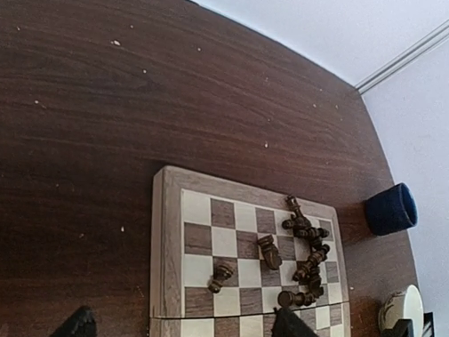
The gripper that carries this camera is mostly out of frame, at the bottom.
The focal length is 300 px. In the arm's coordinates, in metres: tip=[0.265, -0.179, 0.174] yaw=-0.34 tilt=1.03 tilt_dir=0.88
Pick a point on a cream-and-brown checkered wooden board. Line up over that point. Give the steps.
Cream-and-brown checkered wooden board: at (211, 220)
Where the gripper would land: (86, 316)
Gap right in the picture ≈ 0.106 m
Gap up in the picture ≈ 0.099 m
Picture right, in the arm's axes = (cos(yaw), sin(yaw)) = (cos(-0.34), sin(-0.34)) = (0.943, -0.333)
Picture up, in the arm's axes = (-sin(yaw), cos(yaw)) = (0.333, 0.943)
Move = gap right × picture right + gap up × picture up = 0.106 × (0.943, -0.333) + 0.099 × (0.333, 0.943) = (0.133, 0.058) m
Goal = tip + move = (0.265, -0.179) + (0.133, 0.058) = (0.398, -0.121) m
Length of the move = √(0.133² + 0.058²) = 0.145 m
Lined up already (within 0.02 m)? 0.145 ≥ 0.02, so no
